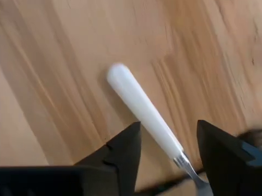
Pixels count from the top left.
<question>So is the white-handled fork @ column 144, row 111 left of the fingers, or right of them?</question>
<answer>left</answer>
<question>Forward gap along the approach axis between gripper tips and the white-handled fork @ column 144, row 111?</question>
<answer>1.1 inches</answer>
